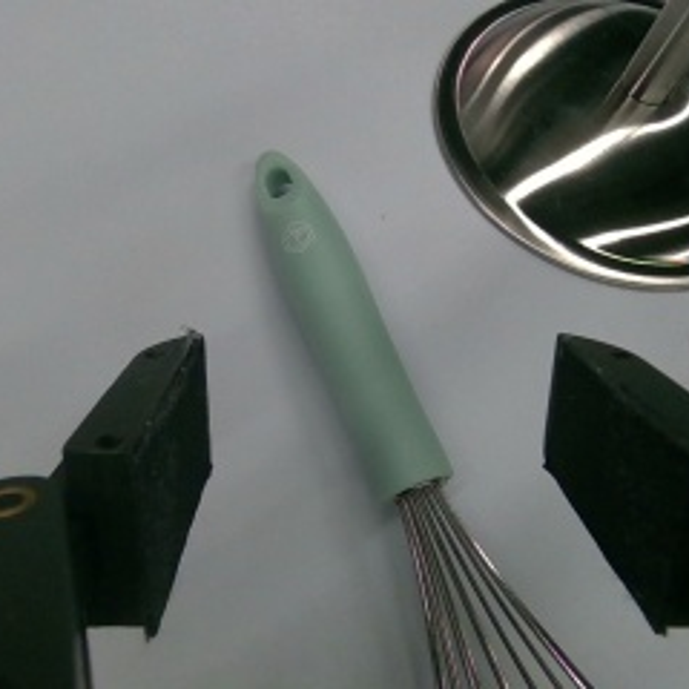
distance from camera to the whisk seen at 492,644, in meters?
0.170 meters

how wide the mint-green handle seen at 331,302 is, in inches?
0.9 inches

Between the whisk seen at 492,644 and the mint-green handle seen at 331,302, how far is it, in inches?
4.1 inches

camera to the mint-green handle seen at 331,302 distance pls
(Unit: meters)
0.185 meters

